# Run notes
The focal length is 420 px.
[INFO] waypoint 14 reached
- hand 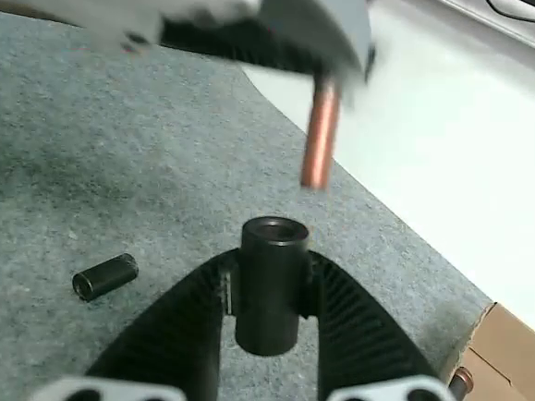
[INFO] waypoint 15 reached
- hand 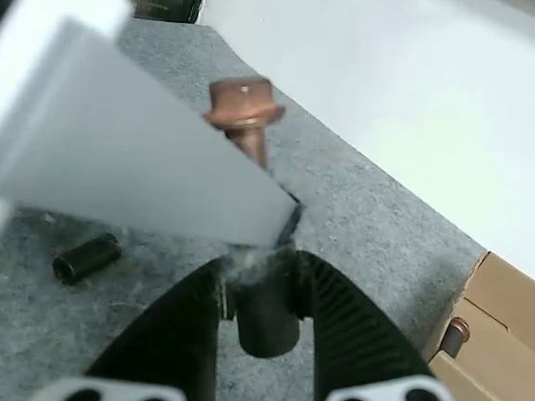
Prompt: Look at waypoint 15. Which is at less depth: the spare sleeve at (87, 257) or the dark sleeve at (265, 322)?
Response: It looks like the dark sleeve is nearer.

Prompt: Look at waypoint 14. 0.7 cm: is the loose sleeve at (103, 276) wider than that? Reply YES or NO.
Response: YES.

